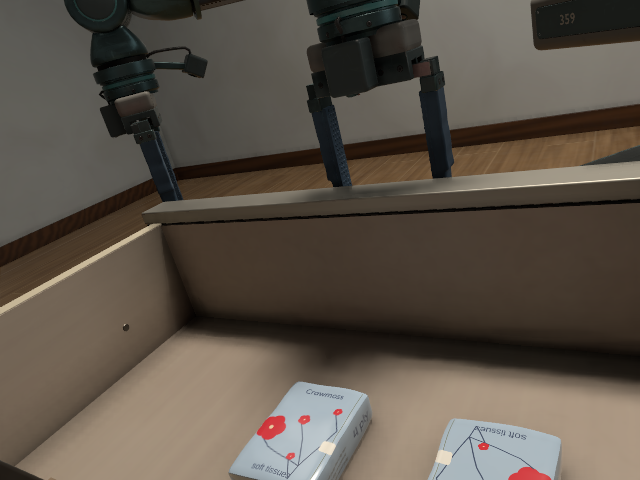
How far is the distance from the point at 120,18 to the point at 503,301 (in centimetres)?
48.2

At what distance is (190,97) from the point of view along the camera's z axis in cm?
272.7

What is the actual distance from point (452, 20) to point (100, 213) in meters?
1.956

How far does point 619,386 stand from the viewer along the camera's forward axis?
0.961 feet

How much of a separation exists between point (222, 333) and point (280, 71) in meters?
2.127

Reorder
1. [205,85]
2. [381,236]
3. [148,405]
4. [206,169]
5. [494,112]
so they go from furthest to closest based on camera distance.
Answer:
[206,169] > [205,85] > [494,112] > [148,405] > [381,236]

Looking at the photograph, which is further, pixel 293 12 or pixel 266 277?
pixel 293 12

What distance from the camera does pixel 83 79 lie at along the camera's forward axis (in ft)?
8.268

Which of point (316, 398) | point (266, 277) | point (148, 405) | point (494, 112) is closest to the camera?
point (316, 398)

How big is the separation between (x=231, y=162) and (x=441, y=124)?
8.242 feet

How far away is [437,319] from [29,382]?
319mm

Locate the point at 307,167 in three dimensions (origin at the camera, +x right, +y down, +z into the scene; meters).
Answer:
(-0.064, -0.372, 2.489)

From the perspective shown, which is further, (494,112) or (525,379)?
(494,112)

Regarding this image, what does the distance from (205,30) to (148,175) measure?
35.20 inches

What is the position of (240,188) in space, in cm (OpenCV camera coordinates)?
(-39.8, -25.8, 242.3)

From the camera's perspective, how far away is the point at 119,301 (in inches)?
17.41

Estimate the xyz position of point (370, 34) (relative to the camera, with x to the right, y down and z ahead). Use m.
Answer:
(0.036, -0.147, 0.345)

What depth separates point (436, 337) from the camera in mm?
382

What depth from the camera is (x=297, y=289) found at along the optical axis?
431 mm

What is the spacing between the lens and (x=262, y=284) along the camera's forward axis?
450 mm

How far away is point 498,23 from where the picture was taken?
1854 millimetres

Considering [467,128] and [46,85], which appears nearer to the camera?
[467,128]

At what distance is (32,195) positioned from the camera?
2.291 m
